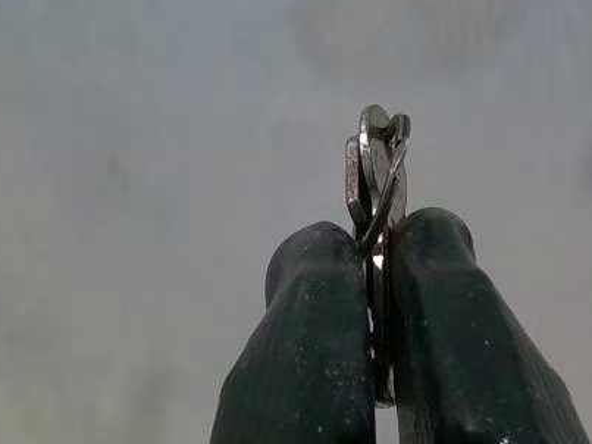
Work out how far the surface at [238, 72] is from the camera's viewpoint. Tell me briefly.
Roughly 20.5cm from the viewpoint.
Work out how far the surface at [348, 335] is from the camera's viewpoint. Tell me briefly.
Roughly 6.8cm from the viewpoint.
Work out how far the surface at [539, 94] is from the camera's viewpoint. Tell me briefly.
Roughly 16.6cm from the viewpoint.
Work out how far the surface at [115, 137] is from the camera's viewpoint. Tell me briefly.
Roughly 25.2cm from the viewpoint.
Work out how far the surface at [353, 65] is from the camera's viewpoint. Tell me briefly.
Roughly 18.6cm from the viewpoint.
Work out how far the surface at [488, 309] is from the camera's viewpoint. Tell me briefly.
Roughly 6.9cm from the viewpoint.
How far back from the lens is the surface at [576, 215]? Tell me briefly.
Estimated at 18.1cm.
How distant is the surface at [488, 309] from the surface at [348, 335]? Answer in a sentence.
They're about 1.7cm apart.
